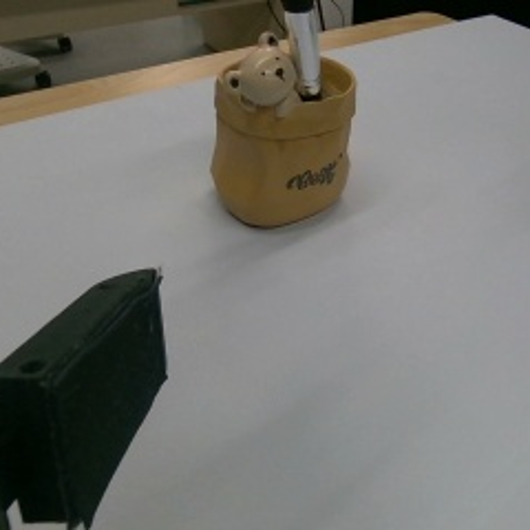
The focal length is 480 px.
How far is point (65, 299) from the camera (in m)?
0.241
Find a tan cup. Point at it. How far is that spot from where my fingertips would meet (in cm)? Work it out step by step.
Where the fingertips would meet: at (352, 296), depth ≈ 11.4 cm
Tan cup: at (281, 164), depth ≈ 25.8 cm
Forward = object depth − fingertip depth = 25.8 − 11.4 = 14.4 cm
Right of the fingertips ≈ -2.6 cm
Down from the fingertips ≈ -6.2 cm
Total distance = √(forward² + right² + down²) = √(14.4² + (-2.6)² + (-6.2)²) = 15.9 cm
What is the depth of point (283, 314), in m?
0.243
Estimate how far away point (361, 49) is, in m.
0.512
